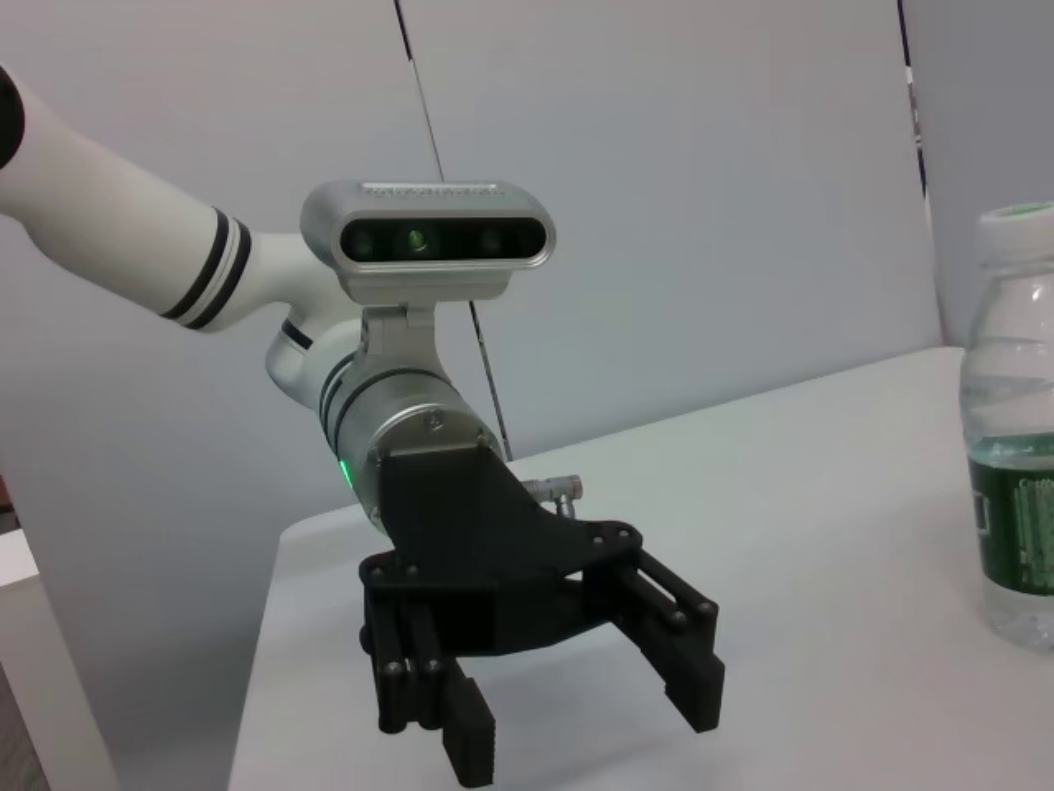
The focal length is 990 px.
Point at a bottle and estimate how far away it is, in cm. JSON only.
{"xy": [1008, 363], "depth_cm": 38.3}
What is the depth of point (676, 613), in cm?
30.4
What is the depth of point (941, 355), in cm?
86.4
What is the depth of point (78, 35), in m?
0.740
